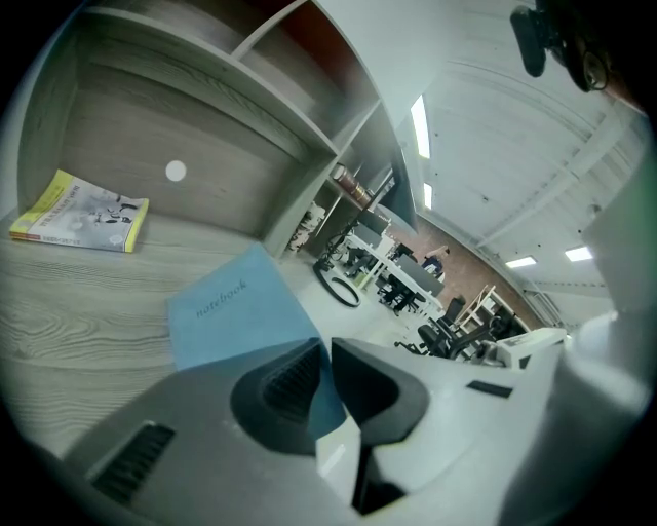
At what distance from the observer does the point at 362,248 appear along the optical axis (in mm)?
2716

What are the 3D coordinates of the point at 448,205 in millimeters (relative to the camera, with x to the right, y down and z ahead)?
(3394, -1605, 3562)

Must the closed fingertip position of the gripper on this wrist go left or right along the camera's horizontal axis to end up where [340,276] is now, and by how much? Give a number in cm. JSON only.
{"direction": "right", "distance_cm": 4.1}

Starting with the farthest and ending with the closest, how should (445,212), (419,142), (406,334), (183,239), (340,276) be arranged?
(445,212), (406,334), (419,142), (340,276), (183,239)

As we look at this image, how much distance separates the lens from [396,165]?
0.408m

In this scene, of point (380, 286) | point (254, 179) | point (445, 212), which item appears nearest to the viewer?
point (254, 179)

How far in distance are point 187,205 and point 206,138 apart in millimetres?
173

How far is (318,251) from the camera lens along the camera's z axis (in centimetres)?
66.9

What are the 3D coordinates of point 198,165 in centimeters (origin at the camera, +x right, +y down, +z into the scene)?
(-30.2, -22.8, 26.5)

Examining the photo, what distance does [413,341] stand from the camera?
7.377 feet

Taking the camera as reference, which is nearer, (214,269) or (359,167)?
(214,269)

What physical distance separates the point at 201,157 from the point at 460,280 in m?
5.299

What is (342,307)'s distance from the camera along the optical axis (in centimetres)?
42.6

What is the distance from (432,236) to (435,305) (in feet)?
9.768

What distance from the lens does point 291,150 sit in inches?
14.62

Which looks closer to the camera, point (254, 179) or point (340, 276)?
point (254, 179)

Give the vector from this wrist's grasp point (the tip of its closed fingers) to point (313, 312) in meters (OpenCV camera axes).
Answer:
(-0.038, 0.056, 0.220)

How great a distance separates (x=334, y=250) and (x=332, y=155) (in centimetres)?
29.2

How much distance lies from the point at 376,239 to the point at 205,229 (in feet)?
8.510

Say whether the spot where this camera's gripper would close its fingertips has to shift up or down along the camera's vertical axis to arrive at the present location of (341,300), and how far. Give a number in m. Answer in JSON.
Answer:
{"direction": "down", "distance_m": 0.057}

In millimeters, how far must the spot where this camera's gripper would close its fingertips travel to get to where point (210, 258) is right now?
301

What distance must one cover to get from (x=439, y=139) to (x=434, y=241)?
3045 millimetres

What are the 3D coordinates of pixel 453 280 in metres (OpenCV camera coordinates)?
(3.592, 0.514, 3.694)

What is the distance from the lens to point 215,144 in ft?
0.846

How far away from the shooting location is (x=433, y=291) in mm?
2051

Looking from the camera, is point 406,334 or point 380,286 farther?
point 380,286

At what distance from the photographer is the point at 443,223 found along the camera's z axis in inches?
156.56
